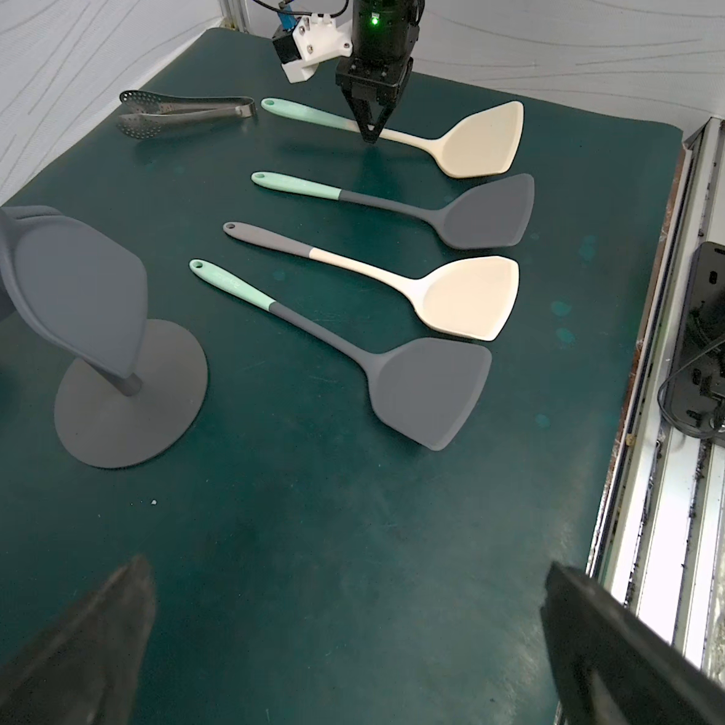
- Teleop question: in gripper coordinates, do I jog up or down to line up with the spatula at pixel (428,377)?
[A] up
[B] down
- B
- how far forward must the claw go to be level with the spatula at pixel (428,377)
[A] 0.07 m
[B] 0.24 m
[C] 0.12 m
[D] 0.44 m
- B
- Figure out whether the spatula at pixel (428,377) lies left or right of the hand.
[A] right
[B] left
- A
